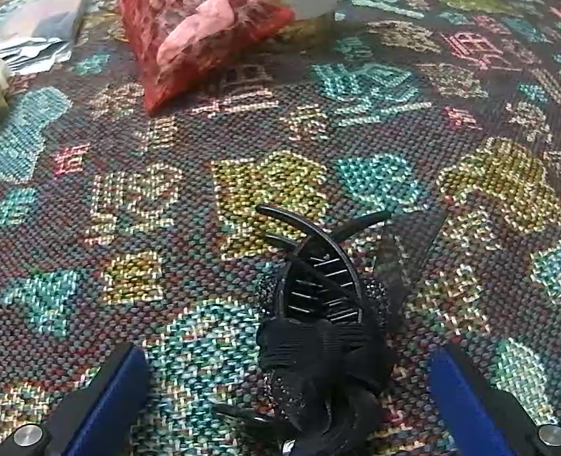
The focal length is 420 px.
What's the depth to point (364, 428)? Somewhere near 83 millimetres.
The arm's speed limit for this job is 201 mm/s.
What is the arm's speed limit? The arm's speed limit is 201 mm/s.
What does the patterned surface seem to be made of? It seems to be made of woven fabric.
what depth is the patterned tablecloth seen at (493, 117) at Roughly 188 millimetres.
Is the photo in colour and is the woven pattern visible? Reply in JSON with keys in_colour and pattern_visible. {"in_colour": true, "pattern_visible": true}
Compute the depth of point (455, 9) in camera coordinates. 287 millimetres or so.
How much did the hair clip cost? Can't tell from the photo.
